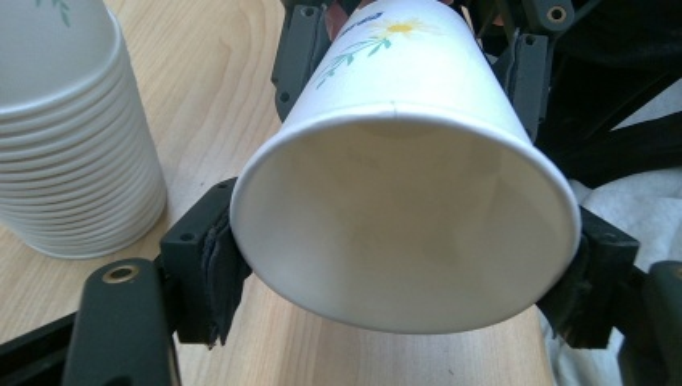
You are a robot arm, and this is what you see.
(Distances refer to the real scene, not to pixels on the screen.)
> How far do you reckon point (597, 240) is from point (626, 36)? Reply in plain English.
25.6 centimetres
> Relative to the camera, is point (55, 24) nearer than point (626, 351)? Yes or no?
no
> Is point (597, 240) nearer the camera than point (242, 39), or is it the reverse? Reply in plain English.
point (597, 240)
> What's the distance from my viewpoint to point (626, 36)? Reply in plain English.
Estimated at 24.2 centimetres.
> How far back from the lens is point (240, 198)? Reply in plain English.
Its depth is about 7.3 centimetres.
